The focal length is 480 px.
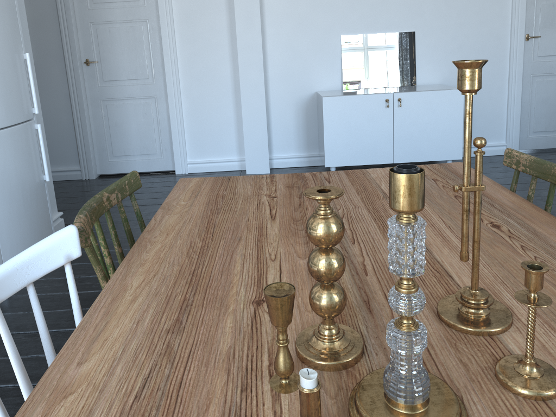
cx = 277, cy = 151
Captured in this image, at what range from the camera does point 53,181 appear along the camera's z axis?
4709 mm

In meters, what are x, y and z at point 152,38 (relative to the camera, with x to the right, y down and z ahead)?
(-1.18, -1.07, 4.51)

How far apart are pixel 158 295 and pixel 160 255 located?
0.60 ft

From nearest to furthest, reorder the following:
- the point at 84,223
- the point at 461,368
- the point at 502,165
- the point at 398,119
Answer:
1. the point at 461,368
2. the point at 84,223
3. the point at 398,119
4. the point at 502,165

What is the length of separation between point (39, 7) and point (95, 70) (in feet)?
2.39

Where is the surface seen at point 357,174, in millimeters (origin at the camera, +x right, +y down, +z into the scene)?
(273, 80, 1655)

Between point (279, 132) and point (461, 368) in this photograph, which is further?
point (279, 132)

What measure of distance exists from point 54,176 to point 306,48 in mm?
2755

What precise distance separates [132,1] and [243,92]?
134 centimetres

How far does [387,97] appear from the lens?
4053 millimetres

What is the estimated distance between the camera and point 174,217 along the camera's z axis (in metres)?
1.31

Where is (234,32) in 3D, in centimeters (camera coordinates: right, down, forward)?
(-40, -111, 446)

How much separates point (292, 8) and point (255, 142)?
4.21 feet

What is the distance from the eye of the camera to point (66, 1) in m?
4.35

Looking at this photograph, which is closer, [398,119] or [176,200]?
[176,200]

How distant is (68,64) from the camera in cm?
447

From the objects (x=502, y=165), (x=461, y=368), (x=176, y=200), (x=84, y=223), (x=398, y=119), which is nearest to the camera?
(x=461, y=368)

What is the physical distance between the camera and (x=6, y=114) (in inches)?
102

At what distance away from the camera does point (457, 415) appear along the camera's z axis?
0.55 metres

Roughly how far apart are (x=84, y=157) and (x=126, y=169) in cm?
41

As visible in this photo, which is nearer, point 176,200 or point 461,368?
point 461,368

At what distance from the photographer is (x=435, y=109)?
408 centimetres

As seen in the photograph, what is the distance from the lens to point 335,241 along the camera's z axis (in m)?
0.65
